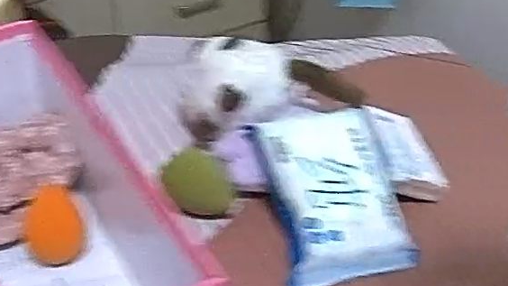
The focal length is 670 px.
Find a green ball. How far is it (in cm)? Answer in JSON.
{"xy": [197, 179], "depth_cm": 43.1}
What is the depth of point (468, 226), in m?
0.432
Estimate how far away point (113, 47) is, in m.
0.661
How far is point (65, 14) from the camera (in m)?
1.143
